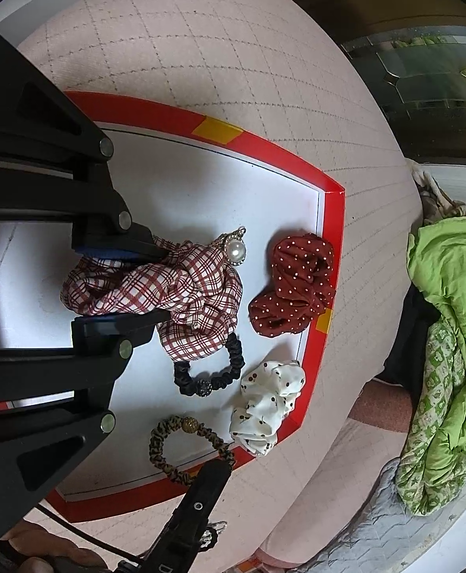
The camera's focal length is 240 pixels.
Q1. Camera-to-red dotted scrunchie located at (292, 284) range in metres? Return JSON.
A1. {"value_m": 0.160}

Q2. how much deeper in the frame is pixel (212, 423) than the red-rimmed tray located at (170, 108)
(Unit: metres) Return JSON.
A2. {"value_m": 0.092}

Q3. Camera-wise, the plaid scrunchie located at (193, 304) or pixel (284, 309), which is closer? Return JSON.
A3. {"value": "plaid scrunchie located at (193, 304)"}

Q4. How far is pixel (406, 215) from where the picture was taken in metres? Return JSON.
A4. {"value_m": 0.413}

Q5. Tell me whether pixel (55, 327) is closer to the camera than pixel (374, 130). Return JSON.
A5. {"value": true}

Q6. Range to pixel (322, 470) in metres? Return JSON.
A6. {"value_m": 0.475}

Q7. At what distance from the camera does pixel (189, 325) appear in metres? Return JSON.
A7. {"value_m": 0.116}

